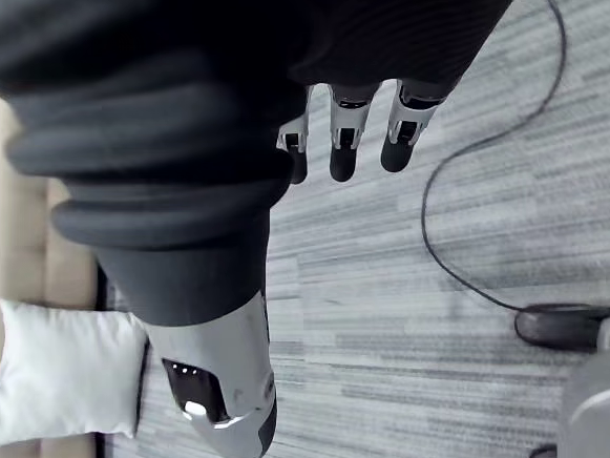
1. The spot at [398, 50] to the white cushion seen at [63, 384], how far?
Approx. 123 centimetres.
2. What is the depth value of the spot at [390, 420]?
Approx. 61 centimetres.
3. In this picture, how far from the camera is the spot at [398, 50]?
Approx. 7 centimetres.
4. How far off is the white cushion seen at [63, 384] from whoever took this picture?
Approx. 91 centimetres.
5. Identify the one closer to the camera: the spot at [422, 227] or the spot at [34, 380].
The spot at [422, 227].
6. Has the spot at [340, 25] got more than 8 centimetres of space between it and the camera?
No.
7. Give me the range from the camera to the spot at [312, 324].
Approx. 72 centimetres.
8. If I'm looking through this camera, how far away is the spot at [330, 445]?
Approx. 66 centimetres.
